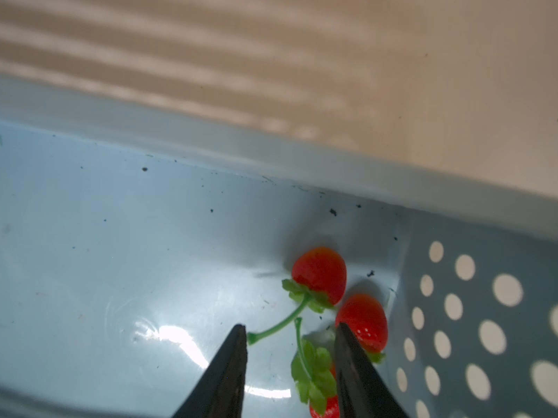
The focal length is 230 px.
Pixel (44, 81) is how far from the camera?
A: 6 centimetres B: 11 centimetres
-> B
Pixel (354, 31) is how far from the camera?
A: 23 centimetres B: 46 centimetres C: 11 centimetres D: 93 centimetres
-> C
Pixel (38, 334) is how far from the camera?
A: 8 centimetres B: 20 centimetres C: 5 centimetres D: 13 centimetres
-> D
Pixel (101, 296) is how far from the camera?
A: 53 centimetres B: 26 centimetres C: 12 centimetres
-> C
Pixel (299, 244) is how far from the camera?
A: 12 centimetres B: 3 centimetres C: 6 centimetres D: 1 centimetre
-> A
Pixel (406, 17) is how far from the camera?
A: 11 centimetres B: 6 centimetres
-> A
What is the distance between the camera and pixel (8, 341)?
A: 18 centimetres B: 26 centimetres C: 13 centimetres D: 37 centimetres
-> C
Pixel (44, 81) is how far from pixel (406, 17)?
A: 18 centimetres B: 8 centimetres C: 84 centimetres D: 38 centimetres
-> A
